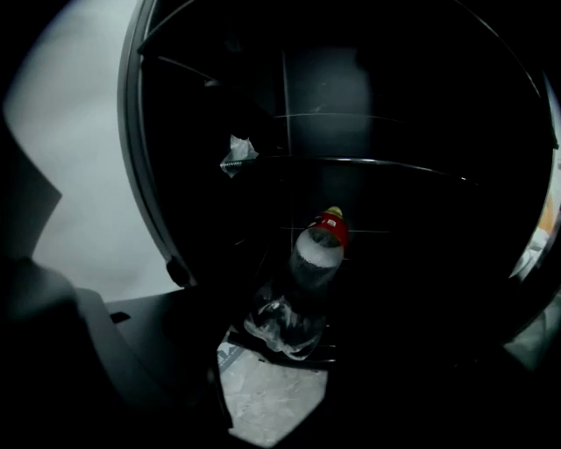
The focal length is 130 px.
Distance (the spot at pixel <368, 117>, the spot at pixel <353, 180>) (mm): 144
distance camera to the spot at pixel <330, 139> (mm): 251
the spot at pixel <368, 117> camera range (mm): 207
